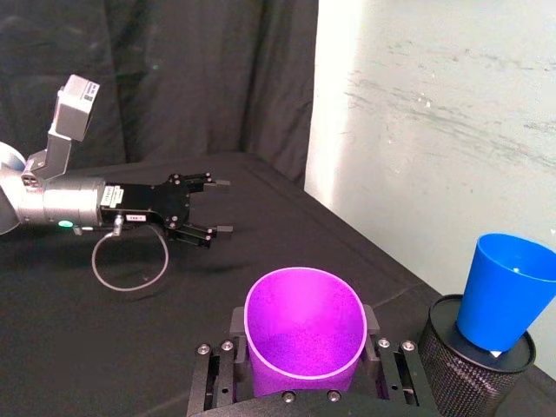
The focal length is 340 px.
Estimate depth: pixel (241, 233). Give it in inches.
Estimated at 22.7 inches.
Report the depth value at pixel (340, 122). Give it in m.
1.032 metres from the camera.
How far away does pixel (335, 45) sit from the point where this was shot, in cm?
Somewhere near 98.7 centimetres.
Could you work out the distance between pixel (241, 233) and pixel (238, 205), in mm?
About 96 millimetres.
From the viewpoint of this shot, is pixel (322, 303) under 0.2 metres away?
yes
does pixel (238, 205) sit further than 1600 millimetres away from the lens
no
